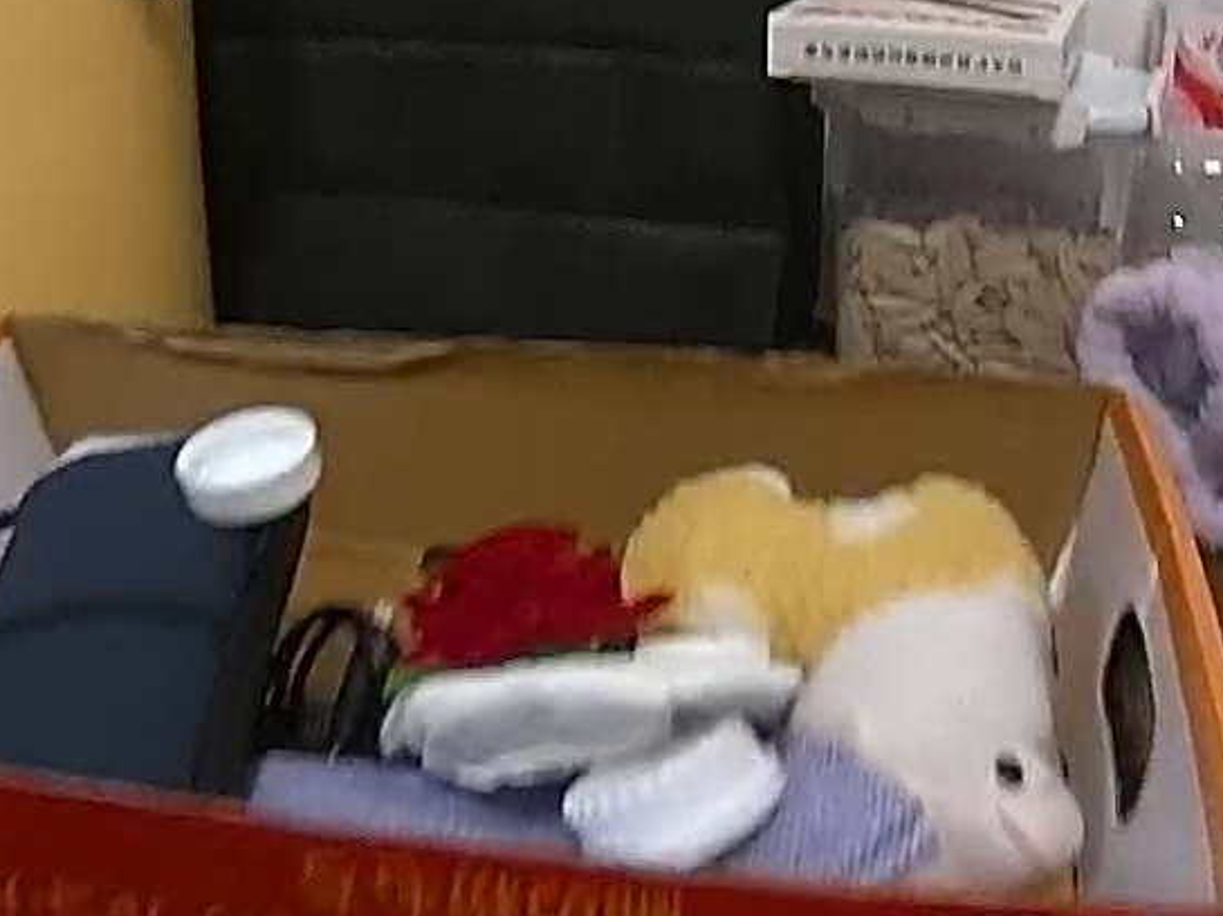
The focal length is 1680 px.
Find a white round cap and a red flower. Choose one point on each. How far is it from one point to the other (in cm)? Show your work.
White round cap: pixel (250, 465), depth: about 34.1 cm
Red flower: pixel (510, 600), depth: about 33.7 cm
Gap in the image plane: about 6.1 cm
Depth gap = 34.1 - 33.7 = 0.4 cm
Distance = sqrt(gap in the image plane^2 + depth gap^2) = sqrt(6.1^2 + 0.4^2) = 6.1 cm
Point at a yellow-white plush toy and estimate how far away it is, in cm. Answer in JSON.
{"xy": [892, 589], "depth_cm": 35.8}
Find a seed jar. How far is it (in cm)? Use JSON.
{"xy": [970, 185], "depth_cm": 55.4}
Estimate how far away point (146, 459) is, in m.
0.368
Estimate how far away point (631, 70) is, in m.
0.583
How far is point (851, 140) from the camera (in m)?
0.561
